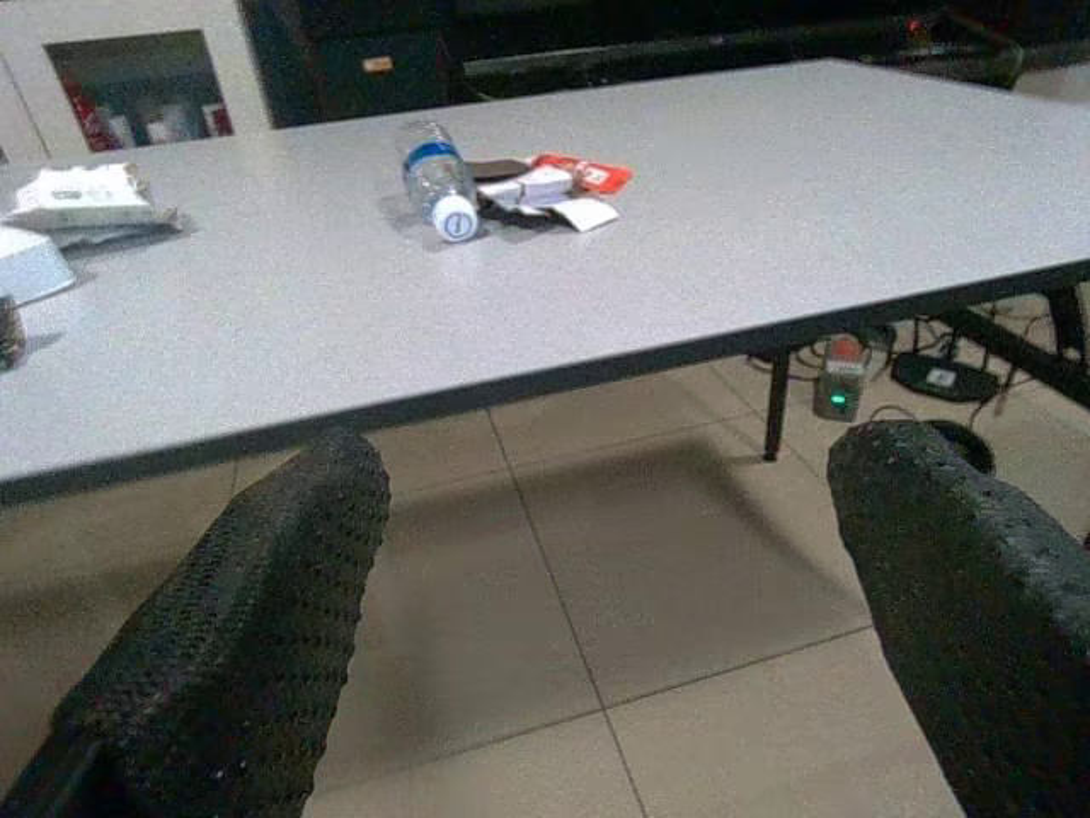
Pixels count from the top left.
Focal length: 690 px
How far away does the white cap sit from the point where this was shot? 49.6 cm.
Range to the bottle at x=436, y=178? 52.9 cm.
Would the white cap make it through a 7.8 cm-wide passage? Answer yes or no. Yes.
